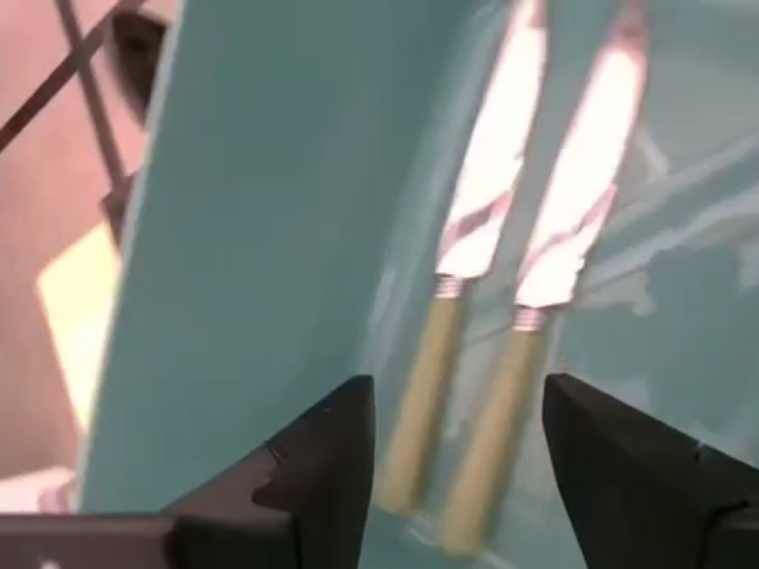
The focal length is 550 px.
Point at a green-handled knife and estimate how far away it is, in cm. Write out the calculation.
Position in the image: (576, 204)
Opposite edges: (520, 269), (573, 286)
Apparent size = sqrt((573 - 520)^2 + (286 - 269)^2) = 56 px
True size: about 2.1 cm
Distance from the camera = focal length * true size / apparent size = 550 * 2.1 / 56 = 20.6 cm
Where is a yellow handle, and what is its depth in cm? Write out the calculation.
Position in the image: (432, 364)
Opposite edges: (394, 511), (447, 299)
Apparent size = sqrt((447 - 394)^2 + (511 - 299)^2) = 219 px
True size: about 9.5 cm
Distance from the camera = focal length * true size / apparent size = 550 * 9.5 / 219 = 23.9 cm
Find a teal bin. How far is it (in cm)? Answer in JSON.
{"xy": [749, 322], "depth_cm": 18.0}
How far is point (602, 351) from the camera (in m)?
0.202
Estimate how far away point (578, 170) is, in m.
0.202
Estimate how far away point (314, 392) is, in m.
0.225
